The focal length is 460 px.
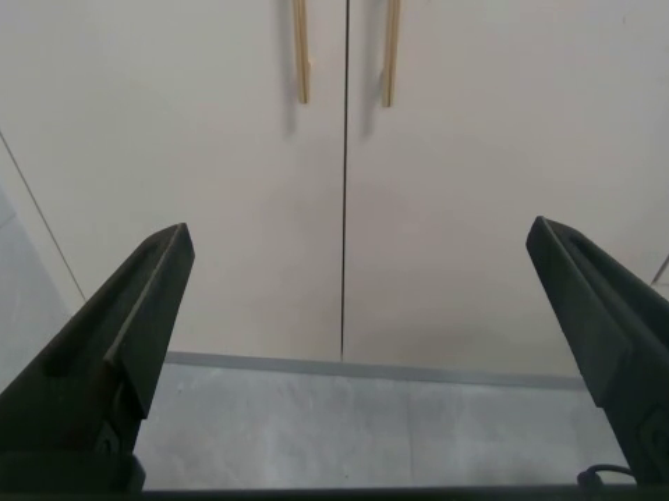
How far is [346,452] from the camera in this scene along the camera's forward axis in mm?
726

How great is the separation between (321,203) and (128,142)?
0.745ft

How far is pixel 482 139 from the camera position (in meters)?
0.472

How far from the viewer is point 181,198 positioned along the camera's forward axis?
0.543 meters

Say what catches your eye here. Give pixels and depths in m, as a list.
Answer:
- cabinet doors (513, 181): 0.501 m
- grey floor (344, 432): 0.752 m

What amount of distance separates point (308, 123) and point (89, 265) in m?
0.380

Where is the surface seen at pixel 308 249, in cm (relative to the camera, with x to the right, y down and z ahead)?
(-3.2, 0.0, 58.4)

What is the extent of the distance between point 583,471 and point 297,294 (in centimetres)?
53.4

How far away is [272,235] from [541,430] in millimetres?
564

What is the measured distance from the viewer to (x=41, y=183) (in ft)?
1.780

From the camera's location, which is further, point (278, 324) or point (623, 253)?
point (278, 324)

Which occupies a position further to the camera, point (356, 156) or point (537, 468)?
point (537, 468)

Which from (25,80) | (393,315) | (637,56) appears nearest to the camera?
(637,56)

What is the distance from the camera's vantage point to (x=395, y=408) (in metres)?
0.783

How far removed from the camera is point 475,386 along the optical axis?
813 mm

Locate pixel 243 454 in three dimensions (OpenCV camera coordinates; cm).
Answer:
(-14.8, 33.4, 72.6)

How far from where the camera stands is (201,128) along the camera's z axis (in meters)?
0.485

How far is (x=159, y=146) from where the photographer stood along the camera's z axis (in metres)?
0.502
